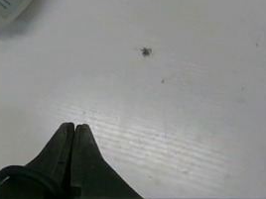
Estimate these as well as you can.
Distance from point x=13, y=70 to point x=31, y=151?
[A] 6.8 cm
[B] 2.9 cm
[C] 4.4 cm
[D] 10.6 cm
D
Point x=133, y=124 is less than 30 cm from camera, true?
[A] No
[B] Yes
A
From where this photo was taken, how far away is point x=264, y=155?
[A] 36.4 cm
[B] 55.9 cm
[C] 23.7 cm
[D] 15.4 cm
A
